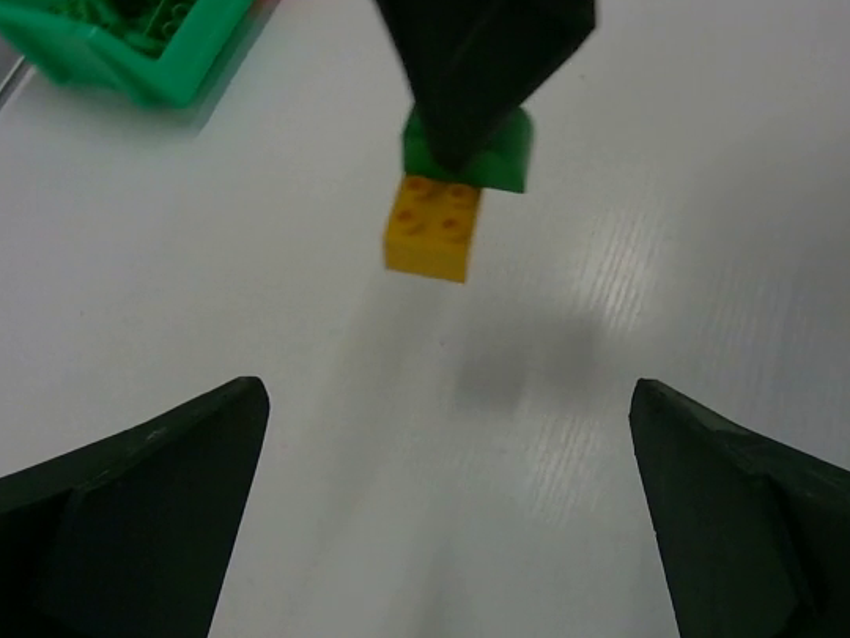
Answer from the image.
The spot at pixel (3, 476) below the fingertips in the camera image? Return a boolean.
True.
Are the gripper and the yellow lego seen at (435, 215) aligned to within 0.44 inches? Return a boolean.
False
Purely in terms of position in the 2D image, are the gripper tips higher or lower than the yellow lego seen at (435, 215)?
Lower.
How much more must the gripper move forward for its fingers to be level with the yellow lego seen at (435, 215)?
8.3 centimeters.
